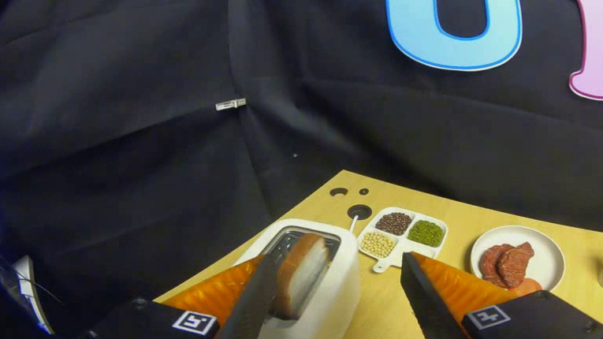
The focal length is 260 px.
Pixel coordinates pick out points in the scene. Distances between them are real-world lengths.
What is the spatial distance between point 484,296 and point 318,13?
0.72 metres

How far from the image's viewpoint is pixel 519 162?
0.42 m

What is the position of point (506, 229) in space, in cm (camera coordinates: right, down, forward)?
(39.7, 14.6, 38.1)

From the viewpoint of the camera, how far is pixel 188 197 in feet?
2.43

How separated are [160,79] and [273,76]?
13.44 inches

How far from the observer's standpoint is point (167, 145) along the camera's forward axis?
65.3 cm

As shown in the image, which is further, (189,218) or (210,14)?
(189,218)

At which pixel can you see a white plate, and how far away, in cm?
[542, 255], 30.7 cm

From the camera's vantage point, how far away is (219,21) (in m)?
0.64

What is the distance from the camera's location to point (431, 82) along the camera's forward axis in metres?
0.48

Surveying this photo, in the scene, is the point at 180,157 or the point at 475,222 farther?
the point at 180,157

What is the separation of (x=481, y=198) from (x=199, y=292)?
2.100ft

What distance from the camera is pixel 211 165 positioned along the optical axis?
2.561ft

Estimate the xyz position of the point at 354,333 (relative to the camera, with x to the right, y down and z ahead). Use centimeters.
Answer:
(6.5, 28.2, 30.4)

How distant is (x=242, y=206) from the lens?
2.982ft

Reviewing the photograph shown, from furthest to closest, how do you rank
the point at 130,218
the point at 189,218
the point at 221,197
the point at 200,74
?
the point at 221,197 → the point at 189,218 → the point at 200,74 → the point at 130,218

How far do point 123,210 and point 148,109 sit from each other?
31.4 cm

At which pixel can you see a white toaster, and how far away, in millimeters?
[322, 311], 202 millimeters

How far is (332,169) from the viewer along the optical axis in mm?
808
